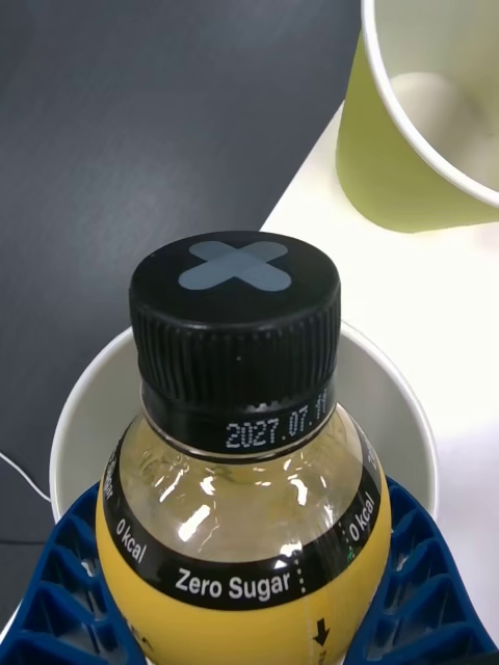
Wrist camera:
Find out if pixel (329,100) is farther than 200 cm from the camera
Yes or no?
No.
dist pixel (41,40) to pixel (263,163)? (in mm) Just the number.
683
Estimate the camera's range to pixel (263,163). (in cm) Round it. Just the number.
98
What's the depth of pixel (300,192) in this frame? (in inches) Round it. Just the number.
17
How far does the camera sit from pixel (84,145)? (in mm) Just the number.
1071
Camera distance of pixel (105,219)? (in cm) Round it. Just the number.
106
